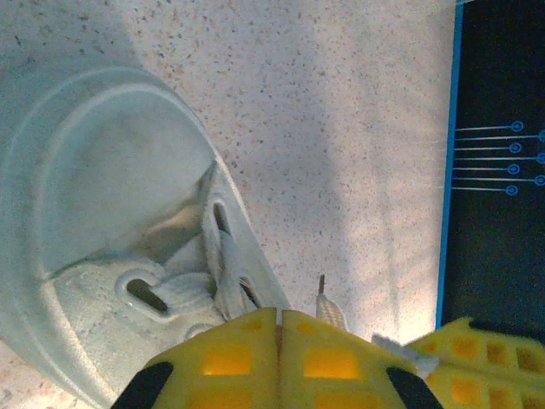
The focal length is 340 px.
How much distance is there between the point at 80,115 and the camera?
9.4 cm

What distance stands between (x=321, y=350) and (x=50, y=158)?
84mm

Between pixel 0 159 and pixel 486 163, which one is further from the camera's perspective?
pixel 486 163

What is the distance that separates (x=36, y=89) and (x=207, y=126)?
0.318ft

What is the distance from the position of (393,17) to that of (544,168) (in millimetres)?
398

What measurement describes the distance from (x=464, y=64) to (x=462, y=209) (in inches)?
10.70

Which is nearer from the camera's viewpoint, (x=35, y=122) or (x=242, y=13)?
(x=35, y=122)

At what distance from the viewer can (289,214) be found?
251mm

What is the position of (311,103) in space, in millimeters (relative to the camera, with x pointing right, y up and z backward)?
(30, 78, -260)

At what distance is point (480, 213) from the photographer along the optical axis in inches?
24.24

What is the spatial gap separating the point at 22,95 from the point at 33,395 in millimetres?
115

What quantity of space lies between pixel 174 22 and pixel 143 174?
0.102 m

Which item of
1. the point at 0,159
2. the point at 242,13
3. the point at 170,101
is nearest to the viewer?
the point at 0,159

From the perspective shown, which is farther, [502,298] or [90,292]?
[502,298]

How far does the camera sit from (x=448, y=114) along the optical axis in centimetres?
56.4

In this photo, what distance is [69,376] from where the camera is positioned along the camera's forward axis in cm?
11.0

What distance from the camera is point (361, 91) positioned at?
0.322 metres

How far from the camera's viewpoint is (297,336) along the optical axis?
0.241 ft

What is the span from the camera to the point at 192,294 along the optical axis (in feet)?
0.382

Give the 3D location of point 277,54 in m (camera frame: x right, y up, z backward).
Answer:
(0.003, 0.101, -0.227)

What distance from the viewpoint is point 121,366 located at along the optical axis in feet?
0.370

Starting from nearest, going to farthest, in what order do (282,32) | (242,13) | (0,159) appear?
(0,159), (242,13), (282,32)

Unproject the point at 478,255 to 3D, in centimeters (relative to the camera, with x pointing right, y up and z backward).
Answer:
(38.2, -9.5, -61.9)
